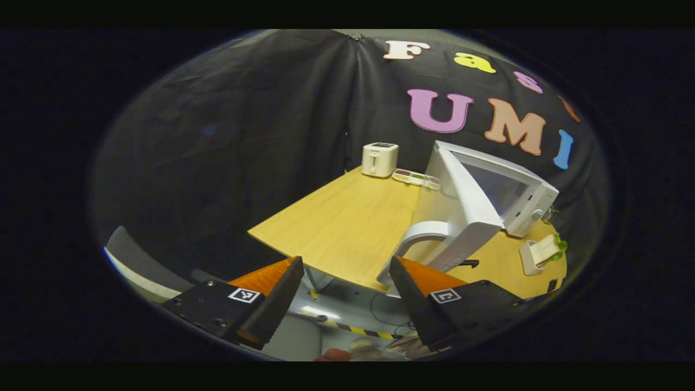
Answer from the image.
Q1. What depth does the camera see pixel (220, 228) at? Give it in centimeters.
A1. 51.7

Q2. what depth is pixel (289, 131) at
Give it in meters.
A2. 0.628

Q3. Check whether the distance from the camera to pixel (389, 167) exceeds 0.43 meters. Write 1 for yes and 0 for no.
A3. 1

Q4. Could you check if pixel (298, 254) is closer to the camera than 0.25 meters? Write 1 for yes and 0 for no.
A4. 0

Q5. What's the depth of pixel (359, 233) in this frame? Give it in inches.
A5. 15.3

